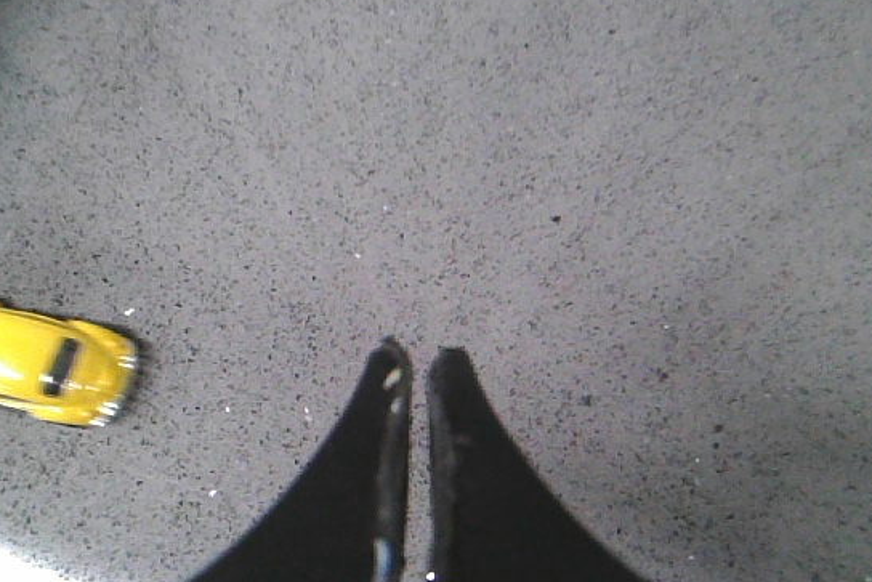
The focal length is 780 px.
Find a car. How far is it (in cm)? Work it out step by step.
Position in the image: (64, 371)
Edges: (6, 406), (28, 312)
Apparent size = sqrt((28 - 6)^2 + (406 - 312)^2) = 97 px
True size ≈ 4.3 cm
Distance = focal length * true size / apparent size = 780 * 4.3 / 97 = 34.6 cm
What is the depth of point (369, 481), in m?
0.078
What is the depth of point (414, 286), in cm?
39.5
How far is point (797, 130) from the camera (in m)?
0.419
